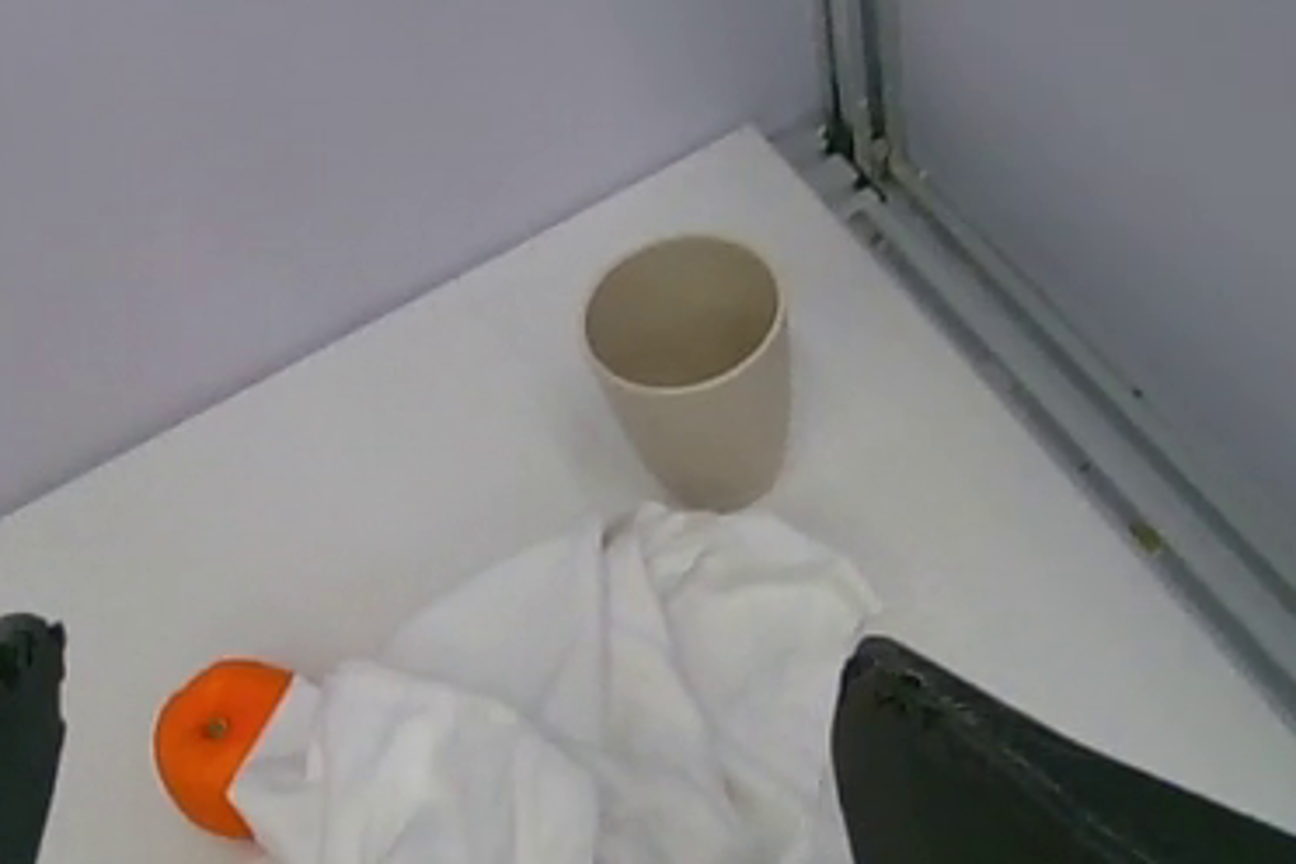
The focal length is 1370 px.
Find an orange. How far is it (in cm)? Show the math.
Location: (217, 719)
Opposite edges: (192, 820), (235, 658)
Apparent size = √((235 - 192)² + (820 - 658)²) = 168 px
Actual size ≈ 6.5 cm
Depth = focal length · actual size / apparent size = 1370 · 6.5 / 168 = 53.0 cm
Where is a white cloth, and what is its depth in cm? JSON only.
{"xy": [548, 830], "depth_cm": 43.8}
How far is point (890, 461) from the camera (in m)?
0.570
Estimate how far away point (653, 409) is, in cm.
51.4
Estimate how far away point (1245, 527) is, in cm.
52.3
